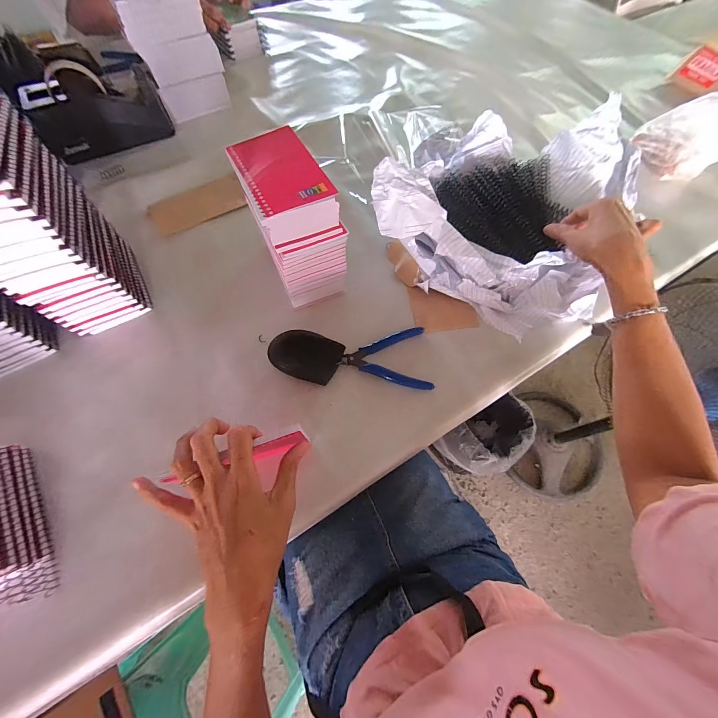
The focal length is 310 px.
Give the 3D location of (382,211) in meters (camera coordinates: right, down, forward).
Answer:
(0.031, -0.191, 0.401)

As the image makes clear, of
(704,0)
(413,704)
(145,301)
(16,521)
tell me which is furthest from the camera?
(704,0)

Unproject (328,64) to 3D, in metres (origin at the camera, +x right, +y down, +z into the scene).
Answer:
(-0.074, -0.714, 0.751)

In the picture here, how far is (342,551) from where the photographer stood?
460 millimetres

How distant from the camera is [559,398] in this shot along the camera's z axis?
1.161 meters

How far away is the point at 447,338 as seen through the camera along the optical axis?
16.92 inches

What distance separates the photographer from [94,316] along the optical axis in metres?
0.401

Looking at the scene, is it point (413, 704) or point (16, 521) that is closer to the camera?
point (413, 704)

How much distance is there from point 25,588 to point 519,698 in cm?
41.0

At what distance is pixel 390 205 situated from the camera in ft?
1.294

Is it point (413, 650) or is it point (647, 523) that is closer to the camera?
point (647, 523)

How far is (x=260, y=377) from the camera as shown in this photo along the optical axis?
1.320 feet

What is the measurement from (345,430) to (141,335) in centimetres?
30.8

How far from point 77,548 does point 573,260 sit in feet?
2.039

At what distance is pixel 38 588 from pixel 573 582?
4.075 feet

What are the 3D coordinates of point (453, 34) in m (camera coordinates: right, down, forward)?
(0.242, -0.832, 0.795)

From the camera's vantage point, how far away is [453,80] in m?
0.699

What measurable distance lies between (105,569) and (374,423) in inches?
12.25

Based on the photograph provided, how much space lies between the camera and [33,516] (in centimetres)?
31.0

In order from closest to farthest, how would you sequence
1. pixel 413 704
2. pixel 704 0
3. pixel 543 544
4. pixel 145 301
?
pixel 413 704
pixel 145 301
pixel 543 544
pixel 704 0

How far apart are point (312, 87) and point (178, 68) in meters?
0.273

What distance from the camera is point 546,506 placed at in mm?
1055

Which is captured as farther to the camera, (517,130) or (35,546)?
(517,130)
